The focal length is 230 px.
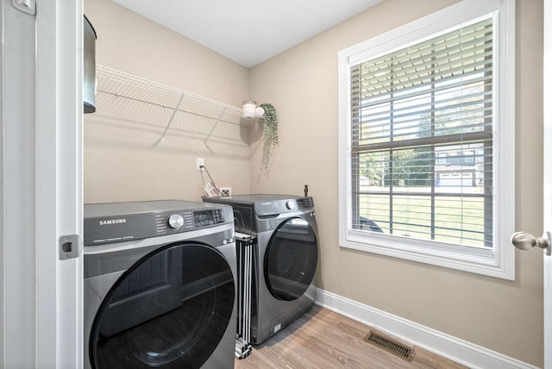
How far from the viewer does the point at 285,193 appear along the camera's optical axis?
91.7 inches

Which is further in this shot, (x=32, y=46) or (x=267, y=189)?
(x=267, y=189)

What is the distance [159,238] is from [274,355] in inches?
43.4

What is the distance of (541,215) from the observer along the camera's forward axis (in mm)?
1183

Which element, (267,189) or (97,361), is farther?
(267,189)

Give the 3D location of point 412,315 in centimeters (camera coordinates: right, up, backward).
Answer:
(93, -89, -158)

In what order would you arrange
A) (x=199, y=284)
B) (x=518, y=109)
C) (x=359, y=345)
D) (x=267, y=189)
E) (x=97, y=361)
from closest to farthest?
1. (x=97, y=361)
2. (x=199, y=284)
3. (x=518, y=109)
4. (x=359, y=345)
5. (x=267, y=189)

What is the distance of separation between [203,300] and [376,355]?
3.82 ft

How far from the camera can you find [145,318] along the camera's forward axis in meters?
0.91

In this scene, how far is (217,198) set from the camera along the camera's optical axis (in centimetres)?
182

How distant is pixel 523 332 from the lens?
4.04 feet

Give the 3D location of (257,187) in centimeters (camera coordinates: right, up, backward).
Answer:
(-21, -3, -258)

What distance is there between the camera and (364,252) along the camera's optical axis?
1.81 meters

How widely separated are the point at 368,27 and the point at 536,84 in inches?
43.3

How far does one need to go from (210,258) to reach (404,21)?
1.98 meters

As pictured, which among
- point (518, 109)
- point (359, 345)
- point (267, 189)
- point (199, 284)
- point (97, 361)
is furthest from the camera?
point (267, 189)

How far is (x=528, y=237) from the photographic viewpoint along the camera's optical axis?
2.36 feet

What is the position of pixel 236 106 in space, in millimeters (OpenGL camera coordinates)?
(-424, 843, -2496)

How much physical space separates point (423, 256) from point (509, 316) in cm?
47

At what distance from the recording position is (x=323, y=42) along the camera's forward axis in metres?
2.03

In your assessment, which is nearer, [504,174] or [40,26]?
[40,26]

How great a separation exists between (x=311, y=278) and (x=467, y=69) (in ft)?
5.92

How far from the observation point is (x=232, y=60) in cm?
247
